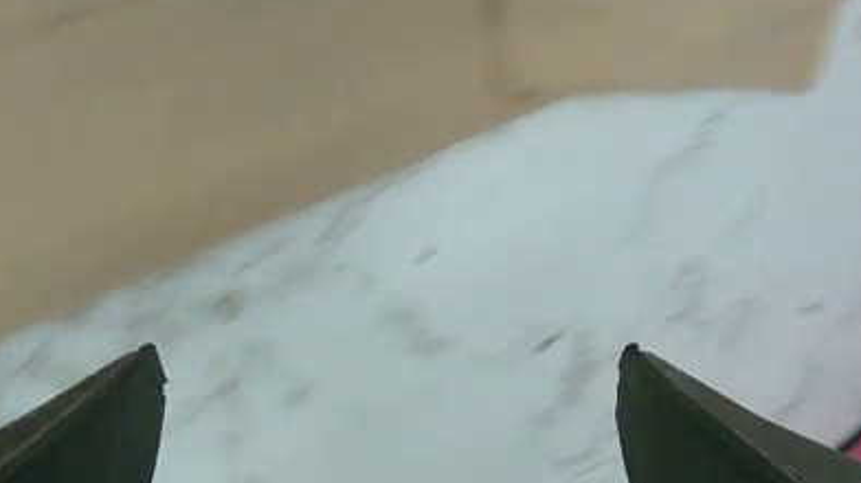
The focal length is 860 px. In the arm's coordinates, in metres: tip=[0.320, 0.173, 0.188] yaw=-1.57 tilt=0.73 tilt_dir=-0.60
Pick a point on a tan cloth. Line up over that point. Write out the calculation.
Tan cloth: at (66, 3)
Going straight down, the gripper lands at: (168, 198)
Offset right in the image: about -0.027 m
Offset up in the image: about 0.064 m
Image right, in the arm's axes = (cos(yaw), sin(yaw)) = (cos(-1.57), sin(-1.57)) = (0.001, -1.000)
Image up, in the arm's axes = (-sin(yaw), cos(yaw)) = (1.000, 0.001)
Move = offset right * image right + offset up * image up = -0.027 * (0.001, -1.000) + 0.064 * (1.000, 0.001) = (0.064, 0.027) m
New position = tip + move = (0.320, 0.173) + (0.064, 0.027) = (0.384, 0.200) m
Distance to move = sqrt(0.064^2 + 0.027^2) = 0.069 m
Already lined up (within 0.02 m)? 0.069 >= 0.02, so no
